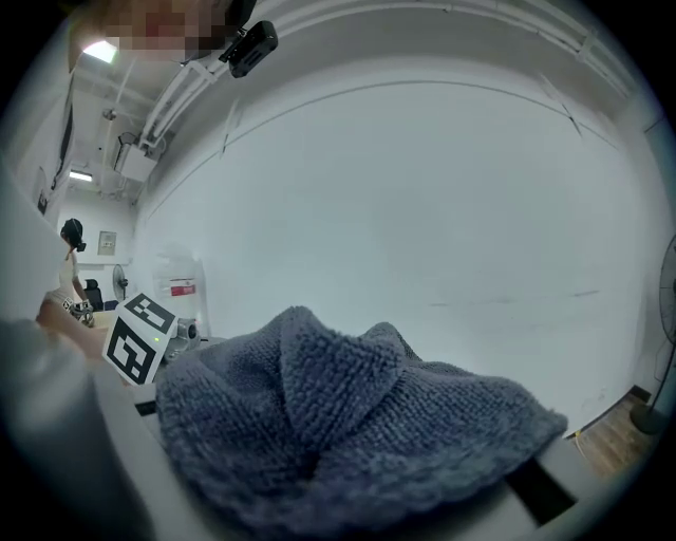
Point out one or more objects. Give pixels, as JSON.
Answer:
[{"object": "cloth", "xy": [348, 424]}]

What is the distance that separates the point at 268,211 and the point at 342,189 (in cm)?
37.2

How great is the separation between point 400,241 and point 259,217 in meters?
0.662

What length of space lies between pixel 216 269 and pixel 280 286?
1.692 feet

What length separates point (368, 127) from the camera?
0.556m

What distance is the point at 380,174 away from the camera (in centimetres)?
54.5

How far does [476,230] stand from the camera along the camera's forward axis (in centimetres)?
43.9

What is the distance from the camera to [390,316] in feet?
1.750

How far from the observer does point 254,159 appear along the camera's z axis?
759 millimetres

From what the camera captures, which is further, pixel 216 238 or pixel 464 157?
pixel 216 238

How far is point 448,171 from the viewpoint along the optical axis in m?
0.464

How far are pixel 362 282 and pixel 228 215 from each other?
33.66 inches

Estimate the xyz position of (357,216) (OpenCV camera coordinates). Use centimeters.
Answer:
(7.3, -20.4, 57.5)

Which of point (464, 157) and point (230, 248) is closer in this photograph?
point (464, 157)

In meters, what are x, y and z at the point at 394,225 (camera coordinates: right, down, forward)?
(0.199, -0.158, 0.533)

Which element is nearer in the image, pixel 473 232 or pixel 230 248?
pixel 473 232

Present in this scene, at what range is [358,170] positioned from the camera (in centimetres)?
57.2

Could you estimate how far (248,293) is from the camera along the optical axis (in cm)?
74.0
